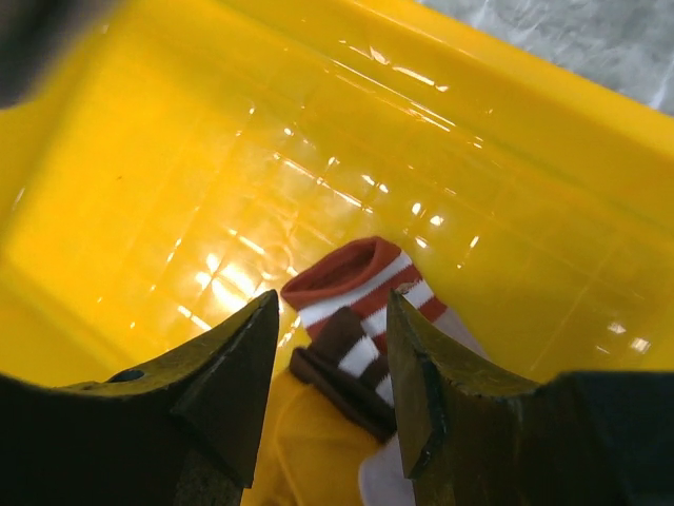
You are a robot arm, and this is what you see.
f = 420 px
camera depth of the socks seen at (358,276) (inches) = 8
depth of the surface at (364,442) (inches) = 7
